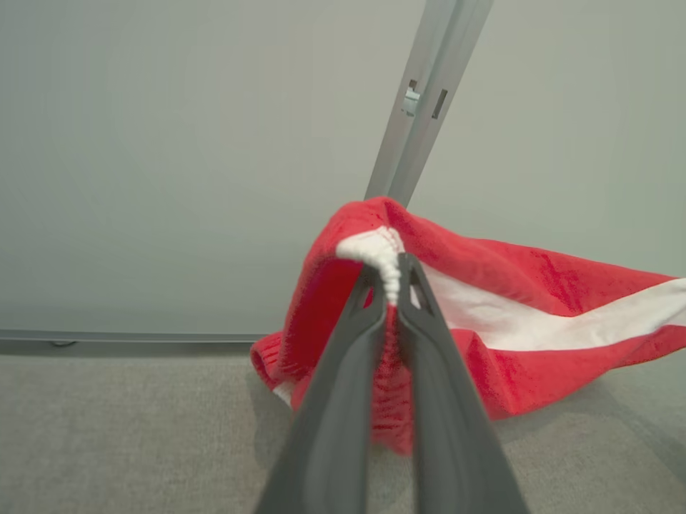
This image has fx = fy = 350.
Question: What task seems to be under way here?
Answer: The gripper seems to be picking up or handling a piece of clothing.

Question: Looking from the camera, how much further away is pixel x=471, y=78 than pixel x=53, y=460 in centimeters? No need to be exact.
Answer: Approximately 24 cm

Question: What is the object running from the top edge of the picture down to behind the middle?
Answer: It is a slanted grey metal frame strip between two pale panels.

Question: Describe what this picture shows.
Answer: A gripper's dark jaws hold a red and white piece of fabric with ribbed edges, in front of pale panels with a metal frame and above a grey-beige surface.

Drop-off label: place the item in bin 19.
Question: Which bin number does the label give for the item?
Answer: The label gives bin 19.

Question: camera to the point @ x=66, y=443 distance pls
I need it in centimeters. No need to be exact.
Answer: Approximately 15 cm

